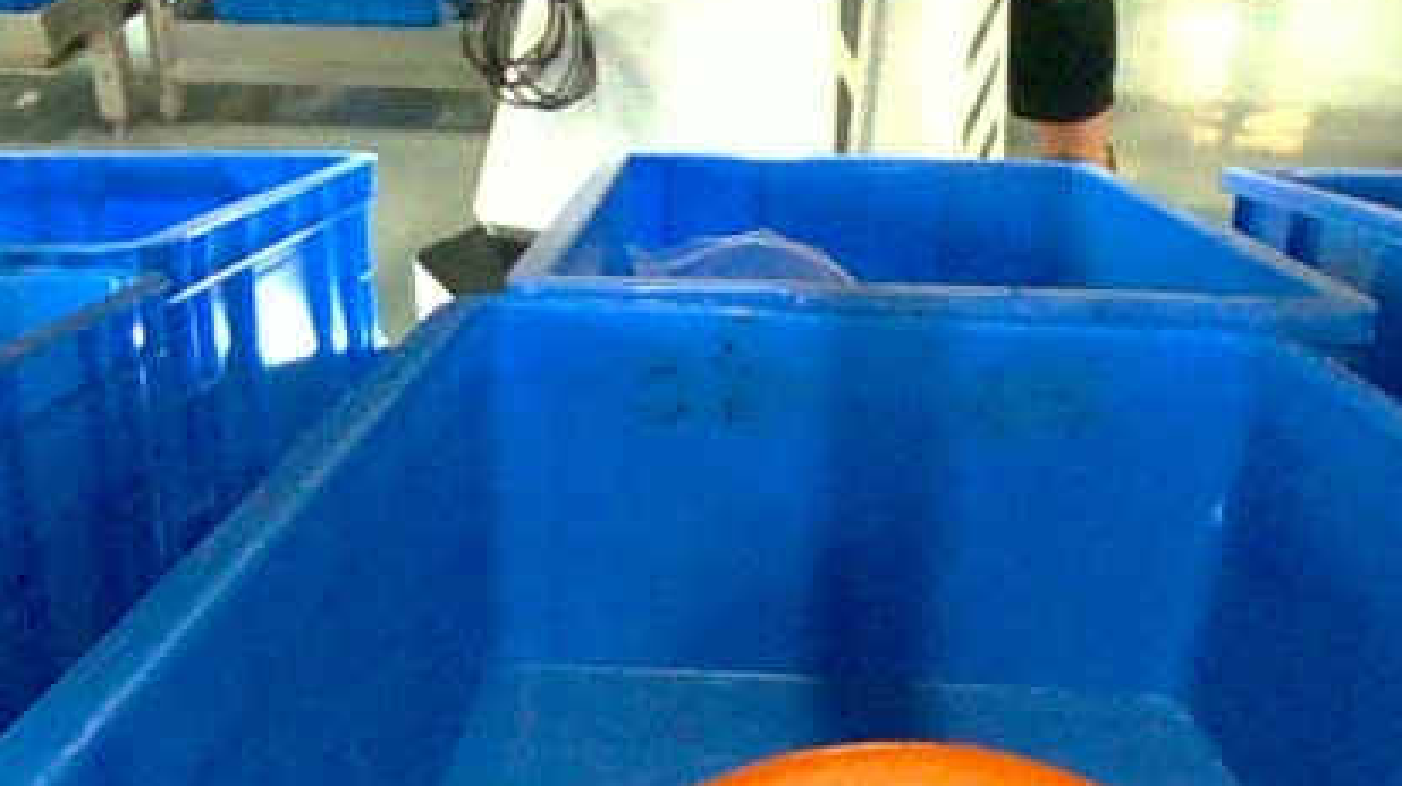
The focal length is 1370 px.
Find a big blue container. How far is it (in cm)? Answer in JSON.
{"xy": [617, 552], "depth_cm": 55.8}
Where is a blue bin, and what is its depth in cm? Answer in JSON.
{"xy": [1025, 239], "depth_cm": 98.9}
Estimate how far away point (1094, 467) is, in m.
0.539
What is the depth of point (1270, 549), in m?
0.495
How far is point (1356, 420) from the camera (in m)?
0.438
